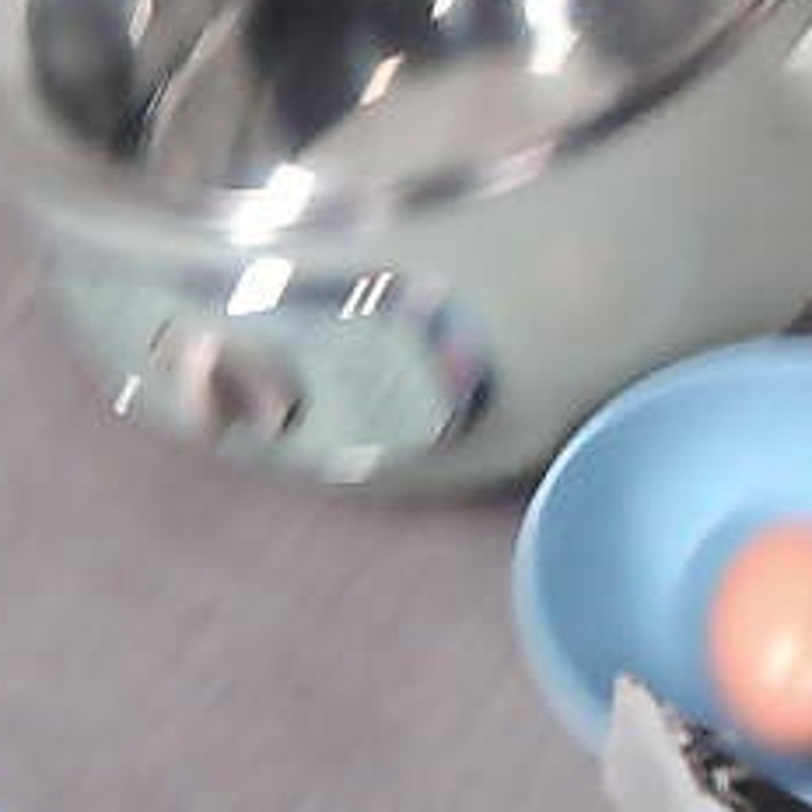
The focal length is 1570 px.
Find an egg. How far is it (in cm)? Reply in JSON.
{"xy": [806, 631], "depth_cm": 36.2}
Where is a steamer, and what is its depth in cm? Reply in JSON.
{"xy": [456, 36], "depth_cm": 50.1}
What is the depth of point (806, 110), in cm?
36.5
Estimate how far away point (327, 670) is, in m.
0.442
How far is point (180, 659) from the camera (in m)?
0.459
